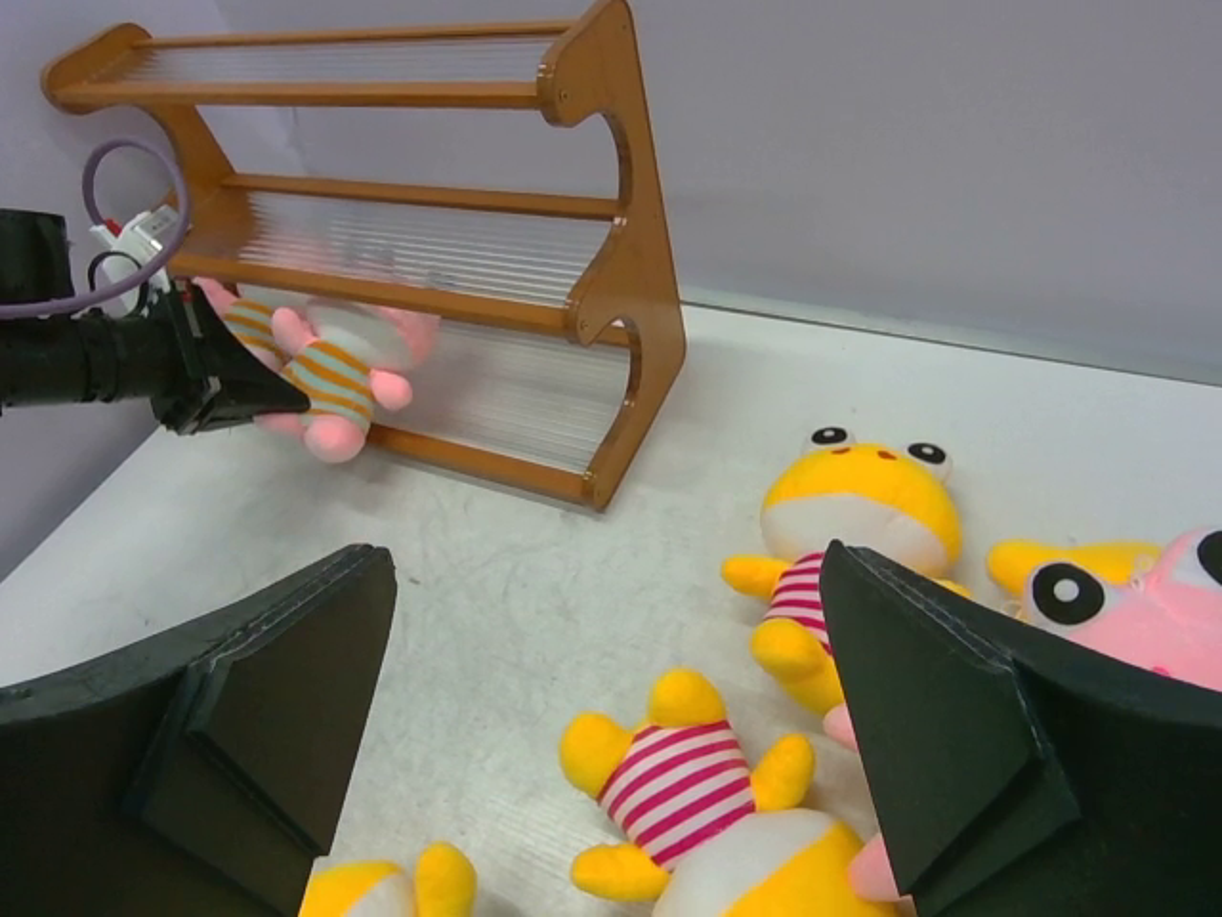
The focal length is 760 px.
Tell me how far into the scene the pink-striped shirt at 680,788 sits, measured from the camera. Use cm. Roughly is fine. 38
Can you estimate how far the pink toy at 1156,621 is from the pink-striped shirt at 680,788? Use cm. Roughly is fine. 23
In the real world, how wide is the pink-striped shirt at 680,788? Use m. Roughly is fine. 0.08
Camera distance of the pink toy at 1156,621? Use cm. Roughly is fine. 31
